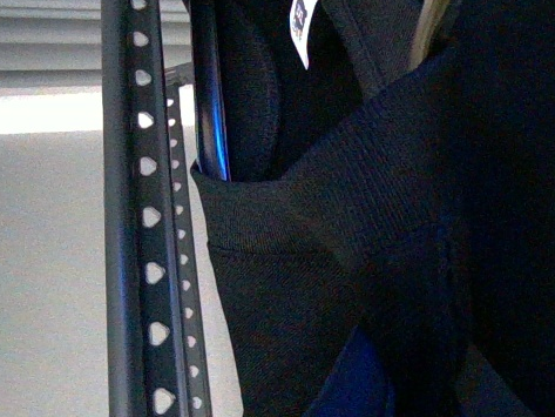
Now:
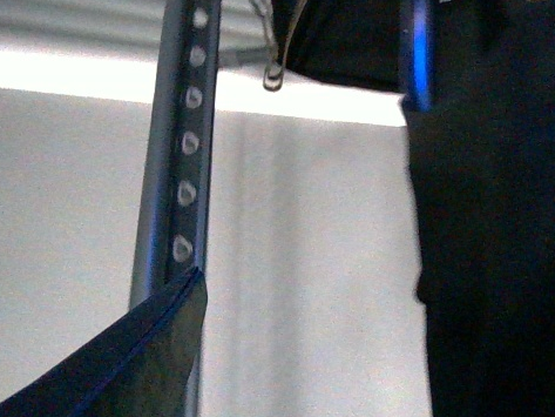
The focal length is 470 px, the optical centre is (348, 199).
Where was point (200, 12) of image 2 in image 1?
[135, 35]
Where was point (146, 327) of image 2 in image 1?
on the gripper
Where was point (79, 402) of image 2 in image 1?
on the gripper
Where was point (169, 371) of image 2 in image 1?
on the gripper
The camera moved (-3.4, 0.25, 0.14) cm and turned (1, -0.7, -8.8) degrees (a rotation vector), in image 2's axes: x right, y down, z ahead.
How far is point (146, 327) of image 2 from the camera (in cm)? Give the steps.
Match in image 1: it moves with the camera, so can't triangulate
Depth ≈ 7.7 cm
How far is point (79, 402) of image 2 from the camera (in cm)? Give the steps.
Match in image 1: it moves with the camera, so can't triangulate
Depth ≈ 6.2 cm
